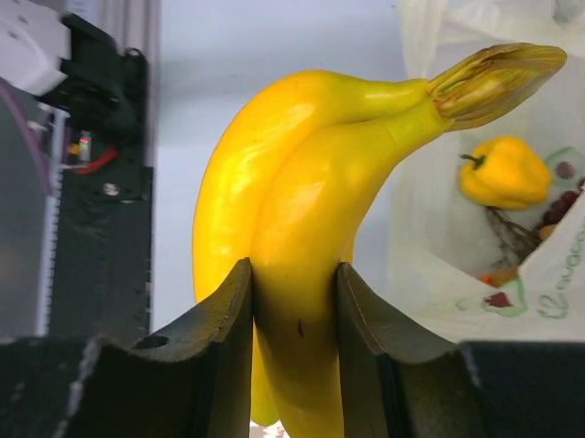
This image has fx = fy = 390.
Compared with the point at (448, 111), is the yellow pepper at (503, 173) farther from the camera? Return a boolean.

true

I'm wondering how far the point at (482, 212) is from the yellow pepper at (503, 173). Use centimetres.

About 5.6 centimetres, straight-line.

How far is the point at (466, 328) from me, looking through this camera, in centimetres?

Roughly 42.6 centimetres from the viewpoint.

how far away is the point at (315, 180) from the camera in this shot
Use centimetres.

Approximately 12.4 centimetres.

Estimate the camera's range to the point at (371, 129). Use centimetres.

About 13.4 centimetres.

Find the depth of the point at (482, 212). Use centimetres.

Approximately 46.0 centimetres.

